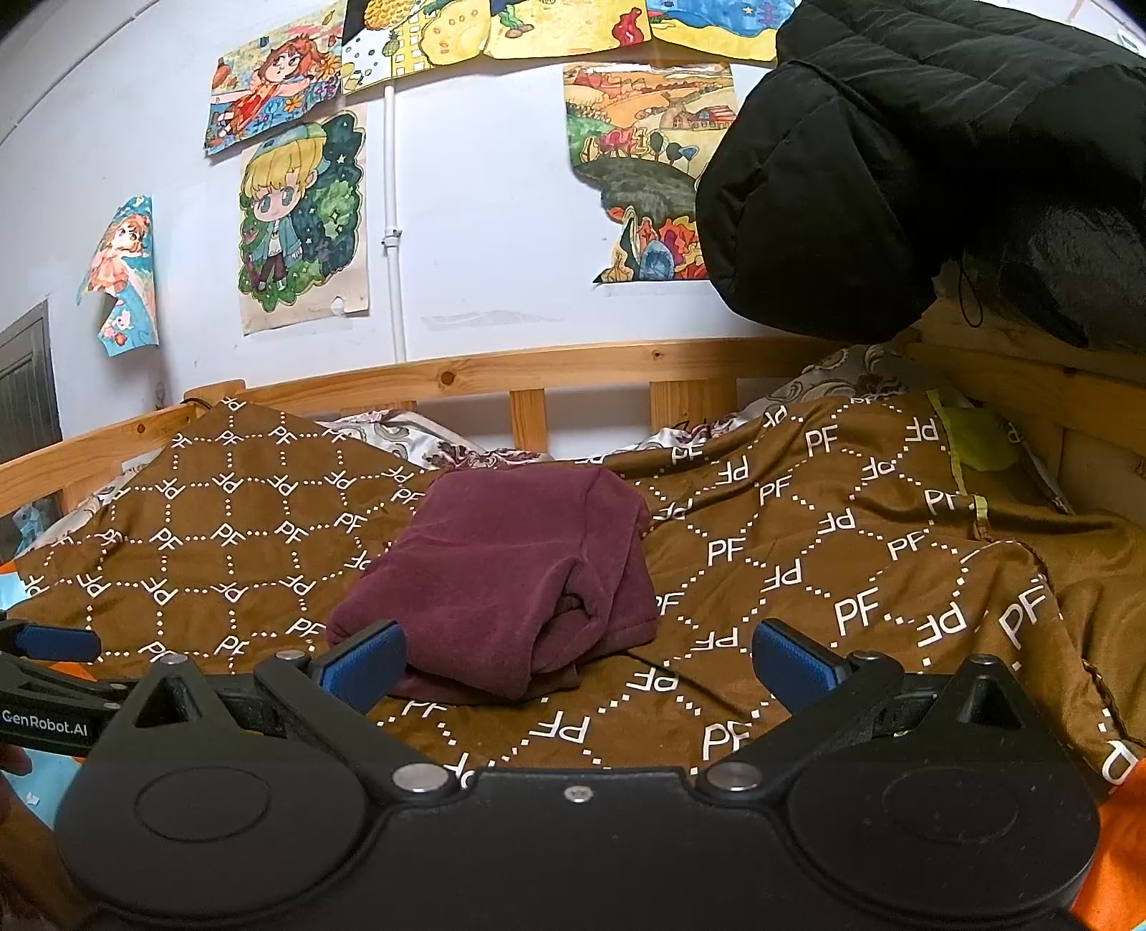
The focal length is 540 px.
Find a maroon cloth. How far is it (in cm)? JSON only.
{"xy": [515, 576], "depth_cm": 35.1}
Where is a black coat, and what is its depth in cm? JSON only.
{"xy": [904, 134], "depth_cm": 30.1}
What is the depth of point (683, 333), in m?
0.735
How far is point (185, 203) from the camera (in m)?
0.691
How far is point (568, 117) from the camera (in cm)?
64.7
